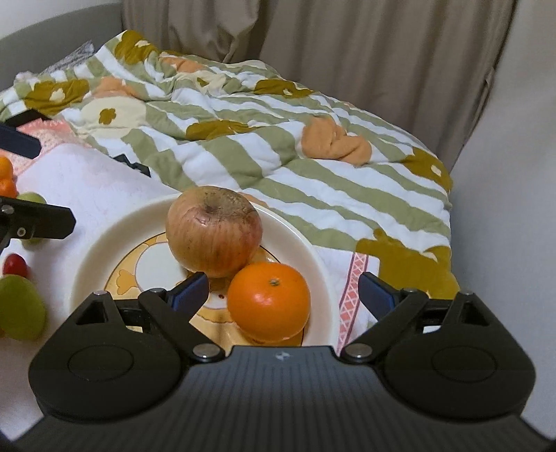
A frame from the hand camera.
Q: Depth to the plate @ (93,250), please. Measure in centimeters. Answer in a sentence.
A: The distance from the camera to the plate @ (93,250) is 16.6 cm.
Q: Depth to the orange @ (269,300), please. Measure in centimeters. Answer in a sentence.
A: The distance from the camera to the orange @ (269,300) is 15.7 cm.
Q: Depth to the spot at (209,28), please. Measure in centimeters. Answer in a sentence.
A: The distance from the camera to the spot at (209,28) is 106.6 cm.
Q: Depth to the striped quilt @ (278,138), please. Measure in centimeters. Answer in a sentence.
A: The distance from the camera to the striped quilt @ (278,138) is 65.5 cm.
